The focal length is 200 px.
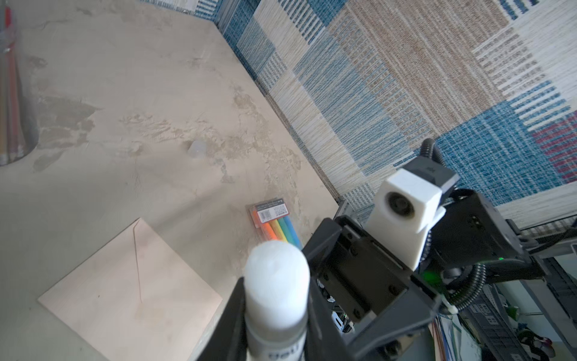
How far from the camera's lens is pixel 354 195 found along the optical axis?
682 millimetres

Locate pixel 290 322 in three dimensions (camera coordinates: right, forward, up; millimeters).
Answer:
(4, 66, -46)

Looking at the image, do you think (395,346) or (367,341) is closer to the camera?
(367,341)

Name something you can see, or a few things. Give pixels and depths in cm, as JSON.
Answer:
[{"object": "envelope", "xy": [131, 297], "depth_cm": 24.0}]

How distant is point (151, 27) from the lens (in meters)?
0.472

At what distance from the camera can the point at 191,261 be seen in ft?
0.983

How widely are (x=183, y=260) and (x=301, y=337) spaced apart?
0.270 m

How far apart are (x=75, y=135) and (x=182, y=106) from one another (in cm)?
18.5

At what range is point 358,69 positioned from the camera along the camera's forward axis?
1.813 feet

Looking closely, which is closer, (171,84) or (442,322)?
(171,84)

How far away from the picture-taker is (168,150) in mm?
356

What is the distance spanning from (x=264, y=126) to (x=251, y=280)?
1.772 feet

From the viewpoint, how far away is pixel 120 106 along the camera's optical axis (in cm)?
33.7

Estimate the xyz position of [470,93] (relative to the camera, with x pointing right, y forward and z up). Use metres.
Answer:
(0.435, 0.452, 0.170)

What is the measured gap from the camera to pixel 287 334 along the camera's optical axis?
68mm

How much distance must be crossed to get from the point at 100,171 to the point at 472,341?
1.062m

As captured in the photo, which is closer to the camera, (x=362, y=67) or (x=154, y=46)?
(x=154, y=46)

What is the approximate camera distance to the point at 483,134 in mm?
464
